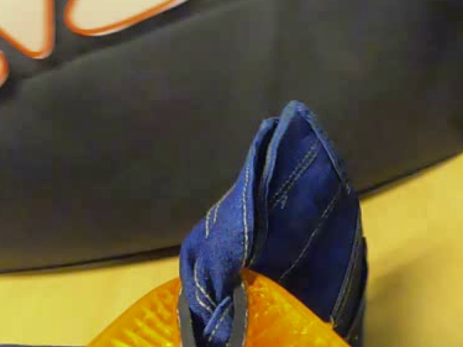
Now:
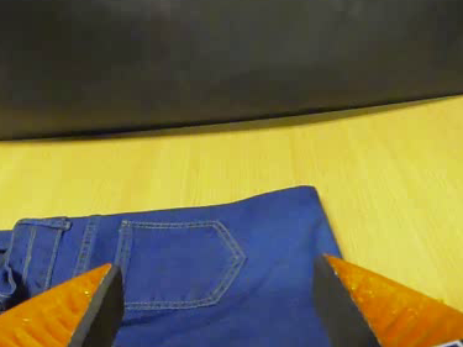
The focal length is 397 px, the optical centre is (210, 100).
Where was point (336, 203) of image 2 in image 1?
hidden
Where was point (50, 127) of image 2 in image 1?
[21, 262]
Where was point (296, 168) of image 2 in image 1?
hidden
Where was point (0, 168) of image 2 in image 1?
out of view
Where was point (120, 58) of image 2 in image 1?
[57, 197]
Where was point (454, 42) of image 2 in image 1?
[420, 108]
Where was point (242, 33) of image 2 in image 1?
[166, 157]
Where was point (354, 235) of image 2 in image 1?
out of view
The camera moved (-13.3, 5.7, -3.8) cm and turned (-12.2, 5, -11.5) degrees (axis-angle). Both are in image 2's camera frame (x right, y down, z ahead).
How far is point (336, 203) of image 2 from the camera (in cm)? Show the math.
Same point in image 1: hidden, so can't triangulate
Depth by eye ~ 44.5 cm
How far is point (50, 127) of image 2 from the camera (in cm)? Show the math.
Same point in image 1: (21, 262)
Lens distortion: too large to triangulate
Depth by eye ~ 56.8 cm
